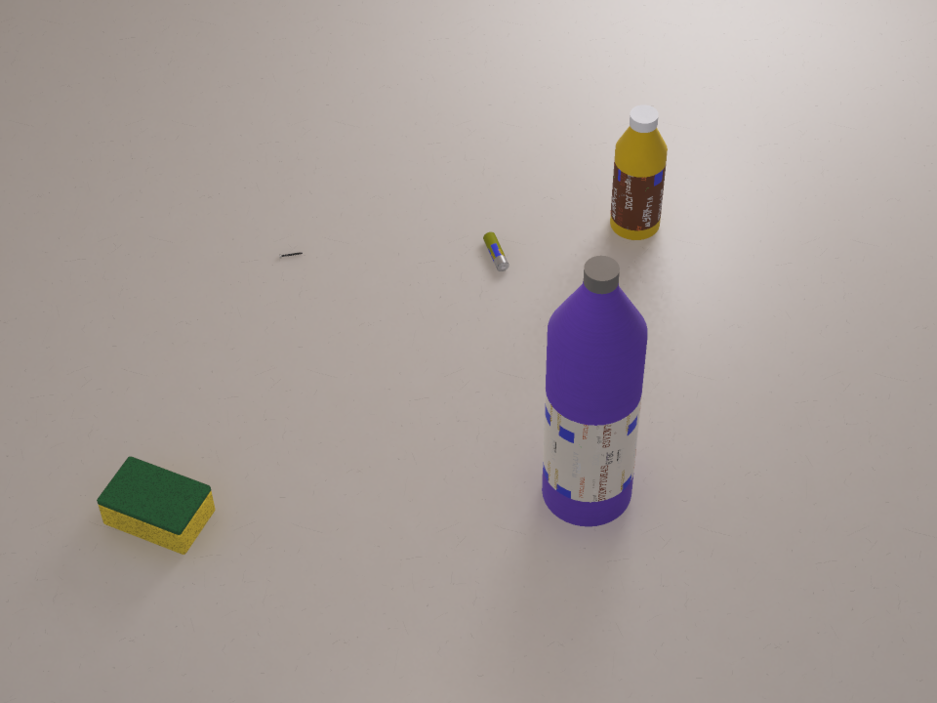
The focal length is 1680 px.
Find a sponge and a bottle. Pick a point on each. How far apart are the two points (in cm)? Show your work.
Sponge: pixel (156, 505), depth: about 159.3 cm
Bottle: pixel (592, 398), depth: about 147.4 cm
Difference in the image plane: about 41.8 cm
Depth difference = 159.3 - 147.4 = 11.9 cm
Total distance = sqrt(difference in the image plane^2 + depth difference^2) = sqrt(41.8^2 + 11.9^2) = 43.5 cm
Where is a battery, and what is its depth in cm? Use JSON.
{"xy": [496, 251], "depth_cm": 184.6}
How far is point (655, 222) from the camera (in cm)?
186.5
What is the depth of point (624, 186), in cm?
182.2
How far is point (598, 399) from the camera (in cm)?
147.5
